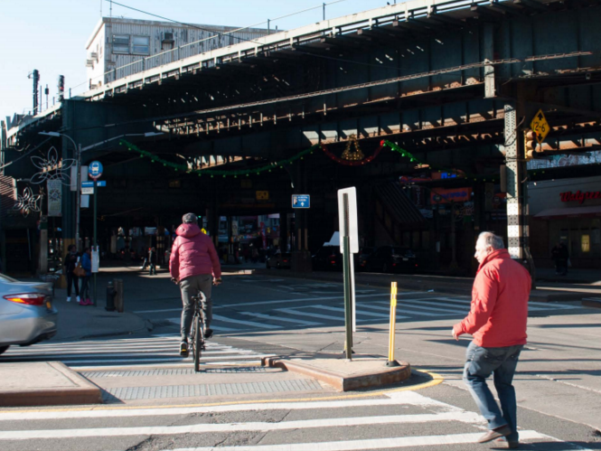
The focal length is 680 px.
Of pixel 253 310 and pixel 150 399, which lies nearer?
pixel 150 399

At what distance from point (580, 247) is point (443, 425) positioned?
41149 mm

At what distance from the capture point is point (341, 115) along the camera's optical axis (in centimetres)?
3053

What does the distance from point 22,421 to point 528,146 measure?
19.6 m

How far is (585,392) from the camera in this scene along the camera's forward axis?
25.9 feet

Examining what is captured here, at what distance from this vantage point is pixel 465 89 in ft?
82.7

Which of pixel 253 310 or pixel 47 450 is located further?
pixel 253 310

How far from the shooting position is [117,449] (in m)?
5.47

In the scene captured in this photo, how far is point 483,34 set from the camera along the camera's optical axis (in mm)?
24348

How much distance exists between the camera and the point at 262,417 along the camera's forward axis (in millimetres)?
6508

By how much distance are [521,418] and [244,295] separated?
761 inches

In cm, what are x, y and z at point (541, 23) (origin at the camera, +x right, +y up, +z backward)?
(822, 690, -2315)

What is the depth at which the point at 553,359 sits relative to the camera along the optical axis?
10.4 m

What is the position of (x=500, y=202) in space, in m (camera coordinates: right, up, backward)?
(14.22, 1.67, -48.35)

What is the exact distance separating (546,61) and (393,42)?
20.3 feet

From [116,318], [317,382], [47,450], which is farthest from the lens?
[116,318]

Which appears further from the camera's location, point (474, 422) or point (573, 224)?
point (573, 224)

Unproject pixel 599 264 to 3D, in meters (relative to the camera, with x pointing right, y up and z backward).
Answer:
(18.66, -2.42, -42.39)

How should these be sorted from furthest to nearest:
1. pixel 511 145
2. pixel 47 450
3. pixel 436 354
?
pixel 511 145 → pixel 436 354 → pixel 47 450

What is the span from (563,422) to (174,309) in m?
16.6

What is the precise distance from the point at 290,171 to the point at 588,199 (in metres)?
19.0

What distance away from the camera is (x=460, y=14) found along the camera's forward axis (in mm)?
23629

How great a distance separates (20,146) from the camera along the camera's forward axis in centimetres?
4811
